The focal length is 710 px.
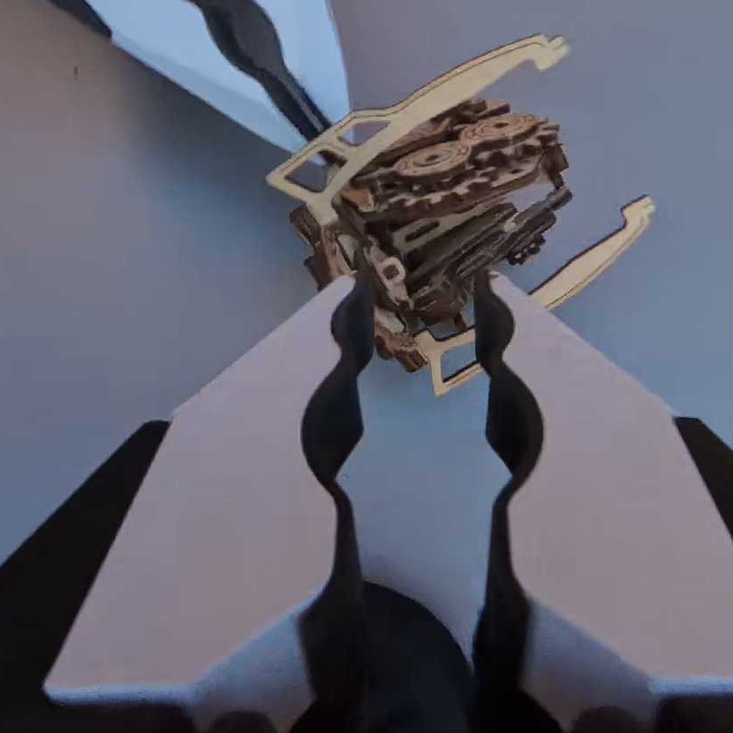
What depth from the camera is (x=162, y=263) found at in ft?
0.811

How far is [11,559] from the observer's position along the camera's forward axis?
0.080m

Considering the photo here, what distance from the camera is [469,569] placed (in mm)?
216

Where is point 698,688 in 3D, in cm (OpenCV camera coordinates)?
(3.0, 2.9, 6.2)

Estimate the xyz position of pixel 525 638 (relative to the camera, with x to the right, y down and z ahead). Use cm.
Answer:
(1.6, 2.7, 7.1)

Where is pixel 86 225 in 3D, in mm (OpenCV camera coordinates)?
(-94, -48, 253)

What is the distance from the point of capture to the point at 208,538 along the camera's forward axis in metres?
0.080

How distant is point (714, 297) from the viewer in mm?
228

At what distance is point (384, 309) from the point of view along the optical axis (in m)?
0.188

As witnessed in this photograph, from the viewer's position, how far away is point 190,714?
0.066 metres

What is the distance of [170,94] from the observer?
0.859 ft

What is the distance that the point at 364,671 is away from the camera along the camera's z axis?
0.638ft
